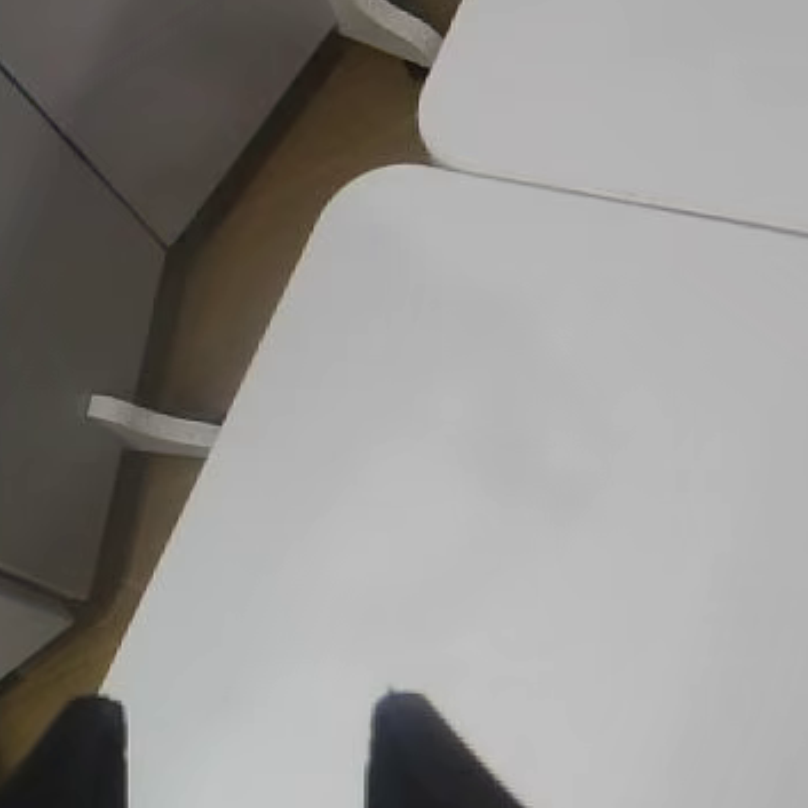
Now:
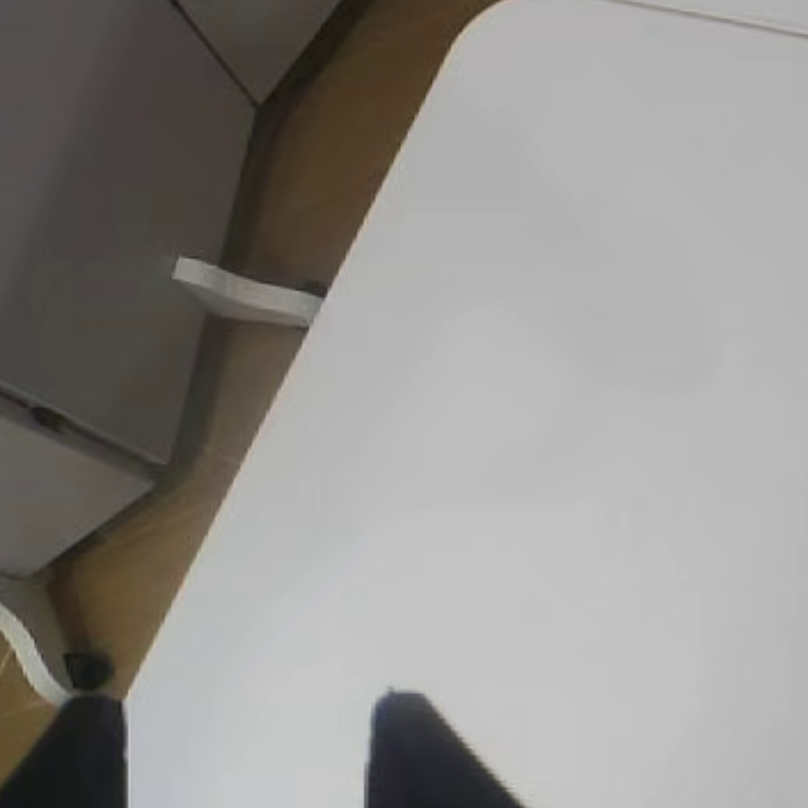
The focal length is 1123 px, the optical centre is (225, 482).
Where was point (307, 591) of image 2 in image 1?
[202, 758]
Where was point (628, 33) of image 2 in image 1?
[483, 211]
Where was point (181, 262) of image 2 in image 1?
[95, 400]
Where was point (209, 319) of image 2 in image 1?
[125, 453]
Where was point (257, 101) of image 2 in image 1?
[166, 243]
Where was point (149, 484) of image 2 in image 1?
[69, 620]
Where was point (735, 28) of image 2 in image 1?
[580, 207]
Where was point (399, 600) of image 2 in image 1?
[292, 765]
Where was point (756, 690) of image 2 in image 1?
out of view
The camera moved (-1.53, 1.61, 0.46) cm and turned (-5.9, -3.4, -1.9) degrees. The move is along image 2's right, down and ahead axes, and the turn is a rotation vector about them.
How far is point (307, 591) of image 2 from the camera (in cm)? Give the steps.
Match in image 1: (202, 758)
Lens distortion: small
Without the rotation = (202, 758) rotated by (5.9, 3.4, 1.9) degrees = (261, 638)
Disparity in y = 638 - 591 = 47 px
Pixels from centre = 638 - 482 = 156 px
Depth = (focal length * move down - pixels from centre * move ahead) / disparity = (1123 * 1.61 - 156 * 0.46) / 47 = (1808.03 - 71.76) / 47 = 1736.27 / 47 = 36.9 cm
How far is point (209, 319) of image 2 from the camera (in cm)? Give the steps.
Match in image 1: (125, 453)
Lens distortion: small
Without the rotation = (125, 453) rotated by (5.9, 3.4, 1.9) degrees = (194, 335)
Disparity in y = 335 - 319 = 16 px
Pixels from centre = 335 - 482 = -147 px
Depth = (focal length * move down - pixels from centre * move ahead) / disparity = (1123 * 1.61 - (-147) * 0.46) / 16 = (1808.03 - (-67.62)) / 16 = 1875.65 / 16 = 117.2 cm
